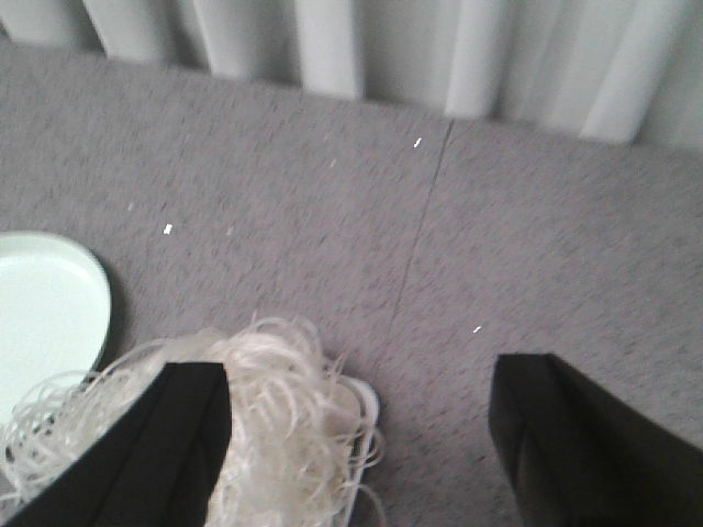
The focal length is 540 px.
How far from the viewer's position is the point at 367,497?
0.339 metres

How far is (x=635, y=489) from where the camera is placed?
0.072 meters

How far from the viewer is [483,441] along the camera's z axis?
35.6 centimetres

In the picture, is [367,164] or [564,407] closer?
[564,407]

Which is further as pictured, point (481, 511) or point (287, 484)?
point (481, 511)

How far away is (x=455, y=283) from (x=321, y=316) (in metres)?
0.108

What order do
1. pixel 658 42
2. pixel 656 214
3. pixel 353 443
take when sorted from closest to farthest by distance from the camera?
pixel 353 443 < pixel 658 42 < pixel 656 214

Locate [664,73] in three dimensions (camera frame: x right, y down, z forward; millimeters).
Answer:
(261, -147, 451)

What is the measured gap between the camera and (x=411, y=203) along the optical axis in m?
0.472

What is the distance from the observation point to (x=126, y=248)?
0.452 meters

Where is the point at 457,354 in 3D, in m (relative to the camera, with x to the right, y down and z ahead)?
(0.079, 0.075, 0.391)

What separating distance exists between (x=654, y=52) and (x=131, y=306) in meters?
0.455

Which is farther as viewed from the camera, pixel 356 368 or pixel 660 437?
pixel 356 368

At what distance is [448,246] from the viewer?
445 millimetres

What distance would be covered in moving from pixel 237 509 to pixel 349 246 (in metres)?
0.244

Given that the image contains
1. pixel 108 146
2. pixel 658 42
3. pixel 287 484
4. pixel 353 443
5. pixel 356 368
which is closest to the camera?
pixel 287 484

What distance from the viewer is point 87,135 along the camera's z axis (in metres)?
0.534

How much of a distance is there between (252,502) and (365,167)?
324 mm

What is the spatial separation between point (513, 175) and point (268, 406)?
0.327m

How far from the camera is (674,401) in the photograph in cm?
36.6

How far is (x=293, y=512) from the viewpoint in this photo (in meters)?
0.257

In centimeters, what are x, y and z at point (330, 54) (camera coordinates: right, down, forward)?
(-1.7, -19.0, 52.4)

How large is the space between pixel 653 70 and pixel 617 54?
0.031 metres
